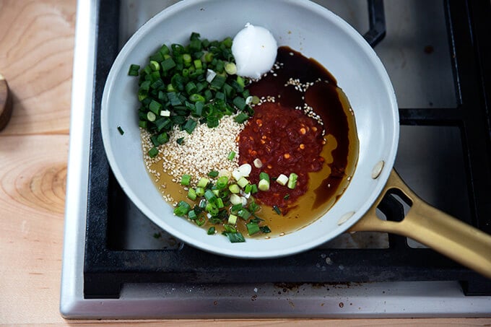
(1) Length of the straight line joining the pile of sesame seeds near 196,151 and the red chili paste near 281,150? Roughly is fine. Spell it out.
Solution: Three inches.
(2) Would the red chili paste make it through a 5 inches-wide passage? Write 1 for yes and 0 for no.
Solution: 1
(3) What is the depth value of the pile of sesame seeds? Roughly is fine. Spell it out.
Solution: Twenty-five inches.
